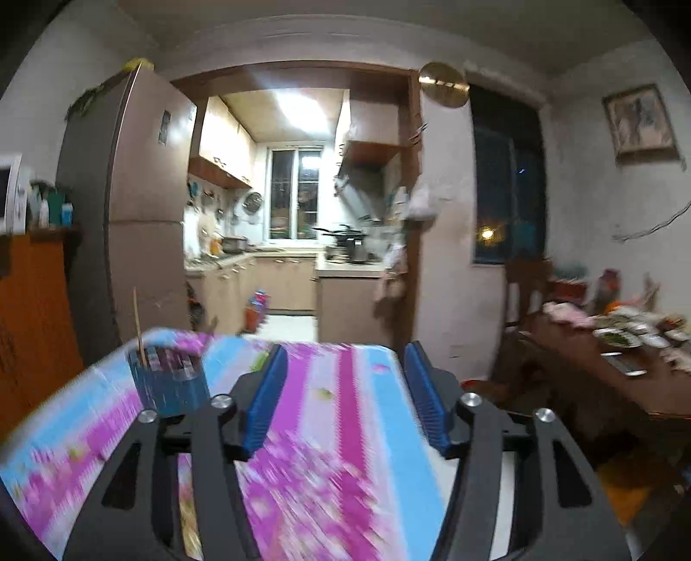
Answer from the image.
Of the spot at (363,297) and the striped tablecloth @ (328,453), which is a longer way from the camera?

I'd go with the spot at (363,297).

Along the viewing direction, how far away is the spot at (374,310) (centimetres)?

Somewhere near 180 centimeters.

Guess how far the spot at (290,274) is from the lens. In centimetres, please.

Around 314 centimeters.

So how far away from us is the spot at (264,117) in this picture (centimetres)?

Roughly 239 centimeters from the viewpoint.

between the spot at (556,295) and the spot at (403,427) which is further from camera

I think the spot at (556,295).

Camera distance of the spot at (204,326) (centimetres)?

Looks like 168 centimeters.

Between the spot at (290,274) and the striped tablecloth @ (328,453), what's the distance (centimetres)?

Looks like 290 centimeters.

